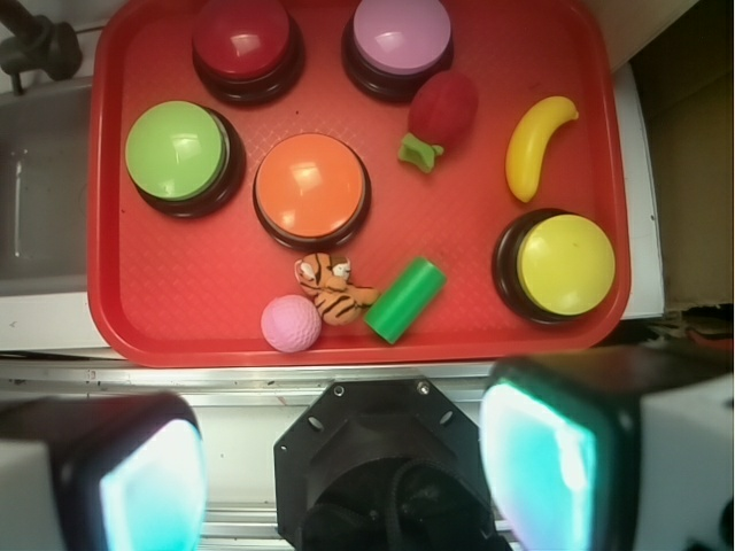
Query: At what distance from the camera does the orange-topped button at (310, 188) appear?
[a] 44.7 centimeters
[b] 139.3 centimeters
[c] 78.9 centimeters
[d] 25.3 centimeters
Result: d
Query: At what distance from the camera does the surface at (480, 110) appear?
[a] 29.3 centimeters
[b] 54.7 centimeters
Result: a
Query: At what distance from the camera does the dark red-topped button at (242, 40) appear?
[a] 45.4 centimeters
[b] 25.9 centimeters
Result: b
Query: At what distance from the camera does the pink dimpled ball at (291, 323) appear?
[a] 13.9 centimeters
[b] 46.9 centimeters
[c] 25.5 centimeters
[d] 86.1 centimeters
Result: c
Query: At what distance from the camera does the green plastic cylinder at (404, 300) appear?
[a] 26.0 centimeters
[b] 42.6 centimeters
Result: a
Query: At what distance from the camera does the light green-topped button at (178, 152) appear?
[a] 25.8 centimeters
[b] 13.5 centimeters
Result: a
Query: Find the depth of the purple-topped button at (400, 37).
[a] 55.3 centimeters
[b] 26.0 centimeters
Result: b
